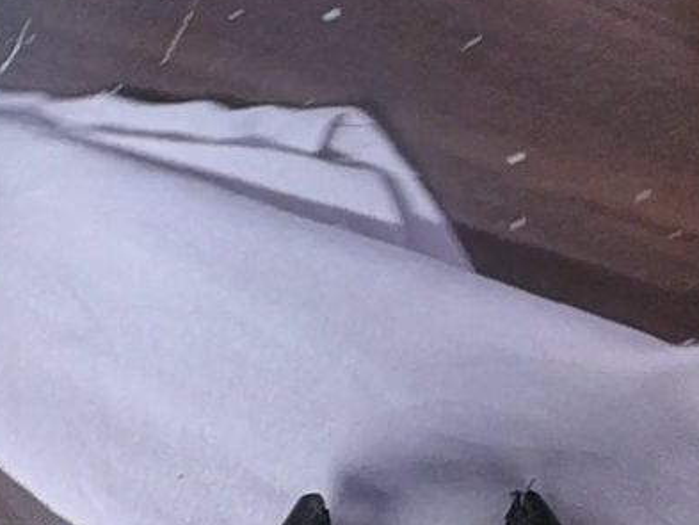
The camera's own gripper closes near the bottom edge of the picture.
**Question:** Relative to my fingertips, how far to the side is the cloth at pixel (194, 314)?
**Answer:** 1.7 inches to the left.

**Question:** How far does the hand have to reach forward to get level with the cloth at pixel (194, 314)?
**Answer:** 1.3 inches.

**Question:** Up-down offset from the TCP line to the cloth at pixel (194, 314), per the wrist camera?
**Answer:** 0.8 inches up.

